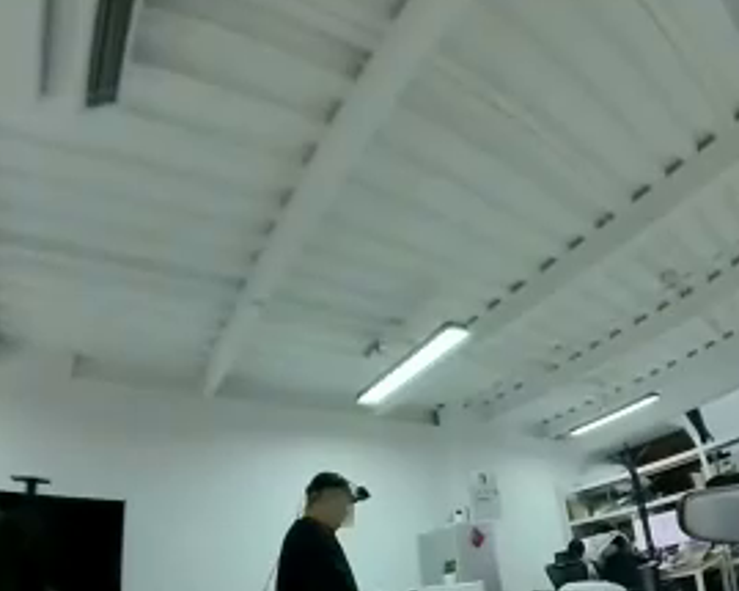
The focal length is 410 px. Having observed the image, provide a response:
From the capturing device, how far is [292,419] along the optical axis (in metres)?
3.804

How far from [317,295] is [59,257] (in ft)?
5.548

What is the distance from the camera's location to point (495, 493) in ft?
14.102

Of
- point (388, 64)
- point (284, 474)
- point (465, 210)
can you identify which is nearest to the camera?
point (388, 64)

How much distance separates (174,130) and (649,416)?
602.4 centimetres

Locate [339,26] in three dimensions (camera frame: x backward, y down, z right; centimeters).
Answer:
(-155.8, -106.3, -10.3)

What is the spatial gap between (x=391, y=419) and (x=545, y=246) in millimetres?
2593

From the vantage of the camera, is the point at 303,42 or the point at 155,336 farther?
the point at 155,336

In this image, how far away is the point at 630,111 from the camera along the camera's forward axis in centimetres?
192.4

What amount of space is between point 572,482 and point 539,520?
0.943 metres

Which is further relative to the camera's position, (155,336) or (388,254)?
(155,336)

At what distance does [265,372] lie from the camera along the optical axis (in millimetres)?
3683

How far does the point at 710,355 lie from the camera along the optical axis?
418.1cm

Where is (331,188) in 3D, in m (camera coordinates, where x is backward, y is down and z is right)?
(-1.935, -0.497, -0.173)

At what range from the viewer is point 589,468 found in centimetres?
519.0

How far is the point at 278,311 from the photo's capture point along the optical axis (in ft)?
9.784

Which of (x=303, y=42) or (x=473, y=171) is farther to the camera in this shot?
(x=473, y=171)

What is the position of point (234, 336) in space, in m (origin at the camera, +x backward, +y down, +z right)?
(-2.831, 0.271, -0.950)

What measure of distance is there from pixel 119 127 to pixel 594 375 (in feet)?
15.997

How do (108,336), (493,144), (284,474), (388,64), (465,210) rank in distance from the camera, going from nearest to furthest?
1. (388,64)
2. (493,144)
3. (465,210)
4. (108,336)
5. (284,474)

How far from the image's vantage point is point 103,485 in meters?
2.580

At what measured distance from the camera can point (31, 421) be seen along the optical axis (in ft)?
8.356

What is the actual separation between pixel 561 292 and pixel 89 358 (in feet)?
12.475
